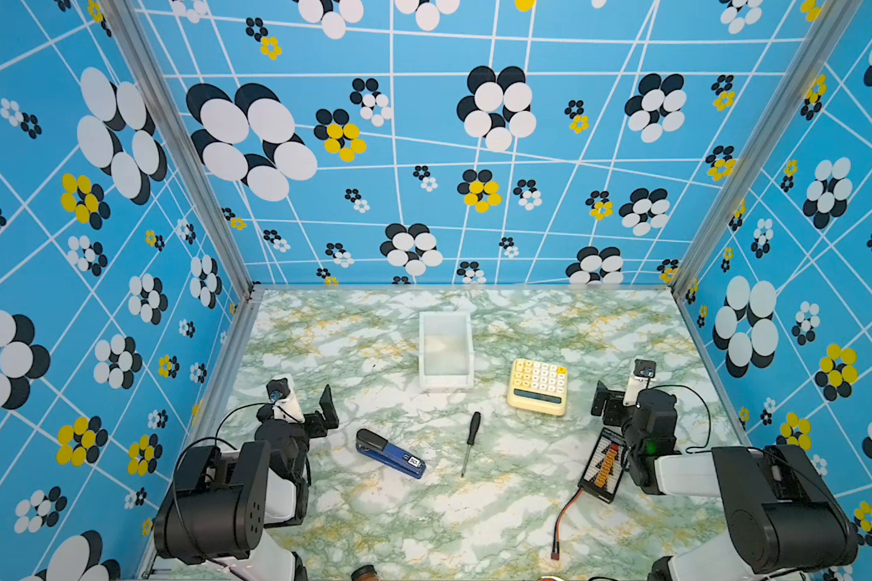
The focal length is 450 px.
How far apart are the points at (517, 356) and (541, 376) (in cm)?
9.2
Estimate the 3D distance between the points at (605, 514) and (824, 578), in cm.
38.2
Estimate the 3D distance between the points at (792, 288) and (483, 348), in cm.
63.7
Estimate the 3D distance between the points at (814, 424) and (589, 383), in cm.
40.5
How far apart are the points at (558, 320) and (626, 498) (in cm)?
45.5
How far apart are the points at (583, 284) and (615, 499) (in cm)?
60.9
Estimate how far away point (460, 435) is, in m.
0.96
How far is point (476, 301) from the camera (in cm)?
119.9
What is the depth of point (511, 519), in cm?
85.0
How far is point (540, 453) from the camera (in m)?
0.93
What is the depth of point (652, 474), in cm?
69.8
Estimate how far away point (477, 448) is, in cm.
93.8
